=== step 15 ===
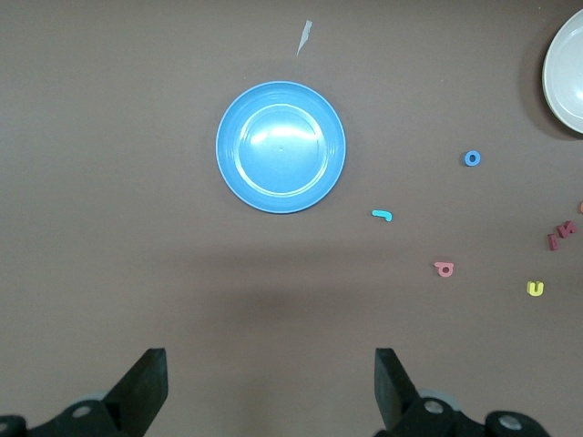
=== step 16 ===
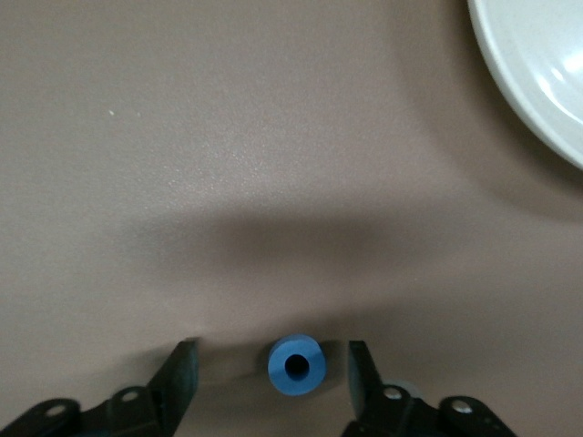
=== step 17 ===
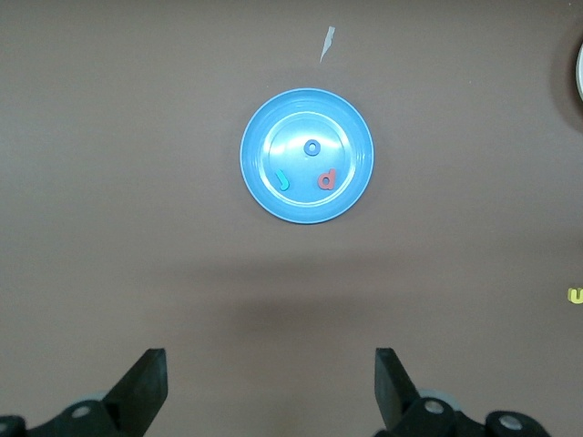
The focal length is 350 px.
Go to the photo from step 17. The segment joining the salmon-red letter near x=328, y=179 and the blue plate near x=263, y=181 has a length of 9.9 centimeters.
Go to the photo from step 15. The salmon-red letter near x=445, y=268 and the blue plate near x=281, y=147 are 33.8 centimeters apart.
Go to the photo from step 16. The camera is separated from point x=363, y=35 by 15.4 centimeters.
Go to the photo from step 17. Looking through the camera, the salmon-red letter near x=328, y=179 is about 54.1 centimeters away.
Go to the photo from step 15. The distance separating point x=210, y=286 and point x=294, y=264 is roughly 14.4 centimeters.
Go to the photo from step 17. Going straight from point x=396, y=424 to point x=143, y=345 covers 55.9 centimeters.
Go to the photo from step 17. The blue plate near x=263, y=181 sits 53.7 centimeters from the camera.
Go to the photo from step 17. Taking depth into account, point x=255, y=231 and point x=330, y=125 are 20.0 centimeters apart.
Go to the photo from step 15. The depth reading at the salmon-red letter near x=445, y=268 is 58.9 centimeters.
